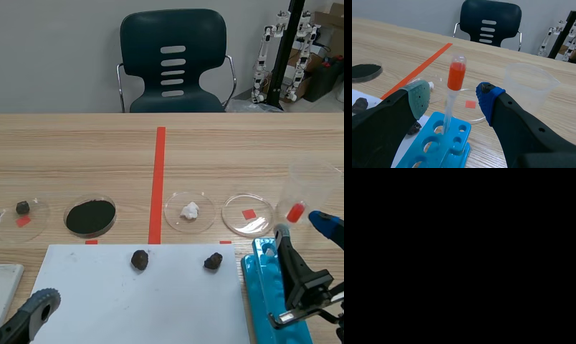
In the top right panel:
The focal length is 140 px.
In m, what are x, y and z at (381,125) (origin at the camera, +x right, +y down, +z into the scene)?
(-0.039, 0.019, 0.062)

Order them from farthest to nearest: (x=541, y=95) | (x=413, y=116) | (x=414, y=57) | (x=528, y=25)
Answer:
(x=528, y=25), (x=414, y=57), (x=541, y=95), (x=413, y=116)

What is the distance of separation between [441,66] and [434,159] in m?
0.288

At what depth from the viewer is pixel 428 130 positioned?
5.97 inches

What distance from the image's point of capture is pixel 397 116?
2.88 inches

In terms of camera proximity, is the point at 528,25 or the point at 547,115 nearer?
the point at 547,115

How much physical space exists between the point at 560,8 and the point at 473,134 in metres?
1.670

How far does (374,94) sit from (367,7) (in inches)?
46.78

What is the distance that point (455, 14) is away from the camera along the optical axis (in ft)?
3.820

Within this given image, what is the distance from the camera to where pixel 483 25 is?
1.080 metres

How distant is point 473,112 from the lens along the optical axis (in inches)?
10.68

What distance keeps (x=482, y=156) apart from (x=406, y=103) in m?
0.171

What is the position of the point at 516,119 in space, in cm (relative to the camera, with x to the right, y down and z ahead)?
(2.3, 1.7, 6.2)

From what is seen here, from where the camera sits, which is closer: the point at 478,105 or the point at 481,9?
the point at 478,105

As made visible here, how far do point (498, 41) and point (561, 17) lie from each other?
2.685ft

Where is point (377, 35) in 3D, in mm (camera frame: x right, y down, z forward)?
(-339, -181, 515)

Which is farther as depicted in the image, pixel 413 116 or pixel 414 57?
pixel 414 57

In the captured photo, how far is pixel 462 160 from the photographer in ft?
0.612

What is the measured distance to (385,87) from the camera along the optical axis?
0.302 metres

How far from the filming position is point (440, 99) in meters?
0.290

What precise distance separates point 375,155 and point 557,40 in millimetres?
1887

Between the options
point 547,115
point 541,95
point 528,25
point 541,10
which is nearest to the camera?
point 541,95

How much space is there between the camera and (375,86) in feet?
0.993
